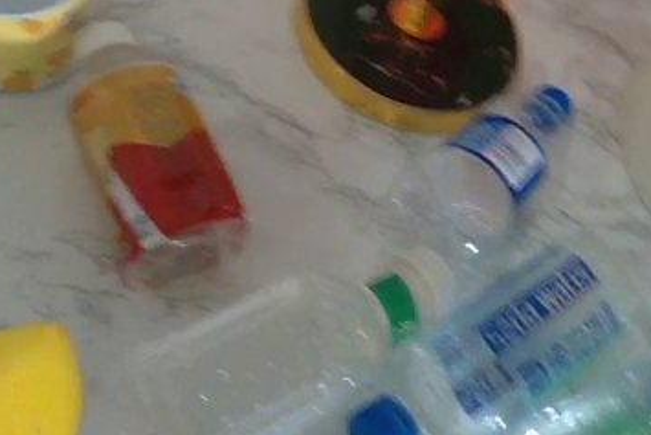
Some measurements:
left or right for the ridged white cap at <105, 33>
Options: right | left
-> left
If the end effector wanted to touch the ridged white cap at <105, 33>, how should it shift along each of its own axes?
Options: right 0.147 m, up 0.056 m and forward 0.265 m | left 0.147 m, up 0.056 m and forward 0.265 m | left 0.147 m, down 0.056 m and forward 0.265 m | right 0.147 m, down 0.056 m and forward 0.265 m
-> left 0.147 m, down 0.056 m and forward 0.265 m
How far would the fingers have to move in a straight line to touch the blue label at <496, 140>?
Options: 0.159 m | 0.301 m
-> 0.301 m
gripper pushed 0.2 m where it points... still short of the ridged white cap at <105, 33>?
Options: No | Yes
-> Yes
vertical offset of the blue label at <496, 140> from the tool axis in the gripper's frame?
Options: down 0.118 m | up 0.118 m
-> down 0.118 m
